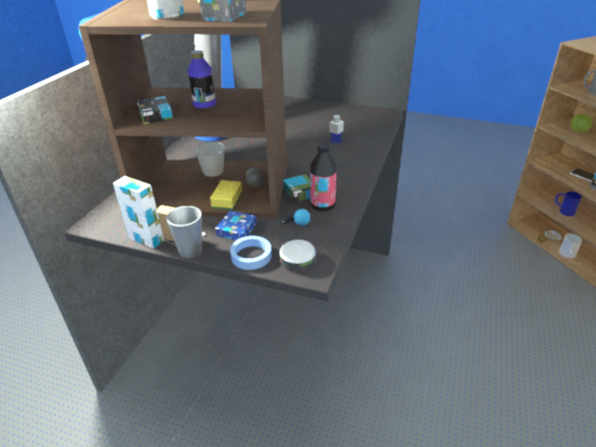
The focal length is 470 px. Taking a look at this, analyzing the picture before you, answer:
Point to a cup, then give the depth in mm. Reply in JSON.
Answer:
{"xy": [213, 161], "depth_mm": 1387}

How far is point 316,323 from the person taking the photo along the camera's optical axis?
1.948 m

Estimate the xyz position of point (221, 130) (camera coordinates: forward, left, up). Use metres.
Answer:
(1.134, 0.183, 0.224)

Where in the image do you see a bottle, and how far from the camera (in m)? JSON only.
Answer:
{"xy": [201, 80], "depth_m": 1.203}

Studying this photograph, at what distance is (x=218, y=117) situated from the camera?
1.193 metres

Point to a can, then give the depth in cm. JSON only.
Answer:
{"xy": [298, 256], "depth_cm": 109.2}

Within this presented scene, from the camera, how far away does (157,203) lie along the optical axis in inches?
51.79

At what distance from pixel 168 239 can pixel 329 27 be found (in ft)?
3.439

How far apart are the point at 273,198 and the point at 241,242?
15.3 centimetres

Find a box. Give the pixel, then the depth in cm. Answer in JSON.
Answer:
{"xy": [235, 226], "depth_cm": 120.6}

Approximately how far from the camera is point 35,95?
1.216m

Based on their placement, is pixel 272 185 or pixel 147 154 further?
pixel 147 154

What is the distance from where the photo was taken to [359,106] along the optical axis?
73.98 inches

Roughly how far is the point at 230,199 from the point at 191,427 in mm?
839

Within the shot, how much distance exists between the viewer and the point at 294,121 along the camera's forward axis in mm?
1775

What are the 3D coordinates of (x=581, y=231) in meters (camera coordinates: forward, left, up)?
(2.097, -1.270, -0.034)

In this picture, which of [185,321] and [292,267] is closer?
[292,267]

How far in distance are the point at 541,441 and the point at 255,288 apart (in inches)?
48.05

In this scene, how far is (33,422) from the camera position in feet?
5.328

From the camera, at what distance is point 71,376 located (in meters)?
1.770

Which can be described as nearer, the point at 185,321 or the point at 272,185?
the point at 272,185
